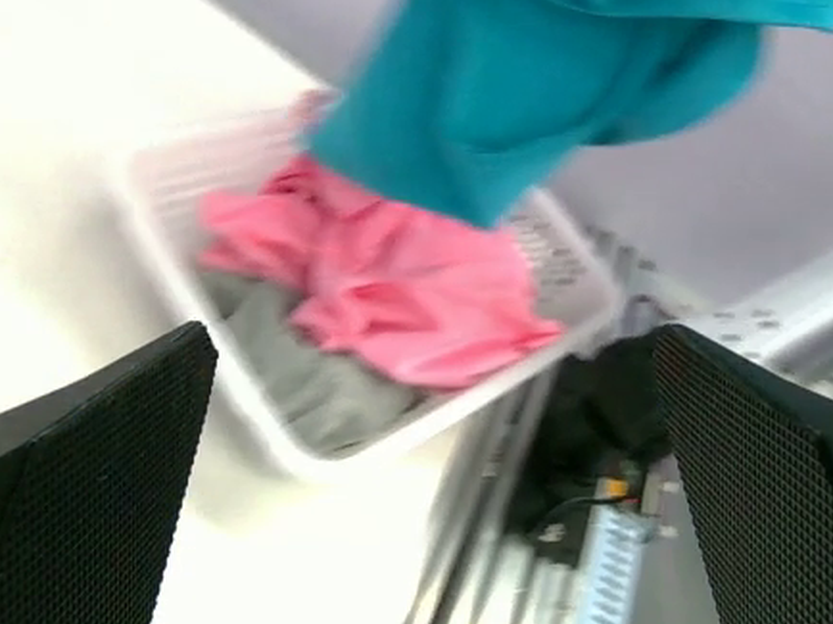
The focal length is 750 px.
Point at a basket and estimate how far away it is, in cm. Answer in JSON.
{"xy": [158, 183], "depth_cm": 50.2}
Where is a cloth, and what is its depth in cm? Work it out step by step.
Pixel: (413, 290)
Edges: (201, 211), (549, 342)
Size in the image = sqrt((549 - 201)^2 + (342 - 211)^2) = 372 px
Physical size: about 26.7 cm
Distance = focal length * physical size / size in the image = 750 * 26.7 / 372 = 53.8 cm
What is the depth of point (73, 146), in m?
0.58
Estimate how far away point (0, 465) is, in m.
0.08
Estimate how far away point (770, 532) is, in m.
0.10
